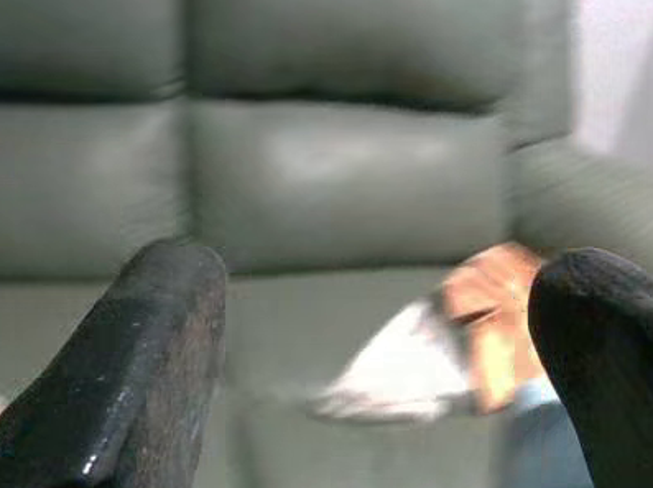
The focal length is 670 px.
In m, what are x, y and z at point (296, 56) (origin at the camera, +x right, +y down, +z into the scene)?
(-0.041, -0.260, 0.915)

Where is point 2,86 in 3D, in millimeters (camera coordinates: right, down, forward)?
(-414, -202, 850)

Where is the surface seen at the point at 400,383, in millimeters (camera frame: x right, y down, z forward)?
(85, 159, 766)

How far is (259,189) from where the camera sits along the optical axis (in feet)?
3.01

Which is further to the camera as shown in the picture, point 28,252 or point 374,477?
point 28,252

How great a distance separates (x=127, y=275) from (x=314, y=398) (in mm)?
670

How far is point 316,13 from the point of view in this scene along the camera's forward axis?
0.90 m

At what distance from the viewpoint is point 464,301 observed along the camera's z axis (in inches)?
34.63

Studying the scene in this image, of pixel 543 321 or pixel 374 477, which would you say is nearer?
pixel 543 321

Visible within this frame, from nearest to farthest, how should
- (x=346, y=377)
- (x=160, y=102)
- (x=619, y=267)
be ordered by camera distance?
(x=619, y=267) < (x=346, y=377) < (x=160, y=102)

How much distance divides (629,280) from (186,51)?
34.69 inches

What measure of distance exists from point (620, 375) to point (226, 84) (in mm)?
889

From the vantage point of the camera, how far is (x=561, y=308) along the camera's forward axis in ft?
0.31

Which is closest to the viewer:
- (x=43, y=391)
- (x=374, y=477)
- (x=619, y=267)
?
(x=43, y=391)

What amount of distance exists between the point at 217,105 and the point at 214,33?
9.9 cm

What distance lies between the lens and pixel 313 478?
0.62 m

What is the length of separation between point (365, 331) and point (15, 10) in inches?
23.21

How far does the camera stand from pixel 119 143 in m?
0.88

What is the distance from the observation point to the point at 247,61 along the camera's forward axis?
2.962 feet

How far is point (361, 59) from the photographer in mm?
945

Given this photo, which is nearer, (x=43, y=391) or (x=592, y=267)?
(x=43, y=391)

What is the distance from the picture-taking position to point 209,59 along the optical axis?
0.90 m

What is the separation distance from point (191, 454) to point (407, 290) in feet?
2.86
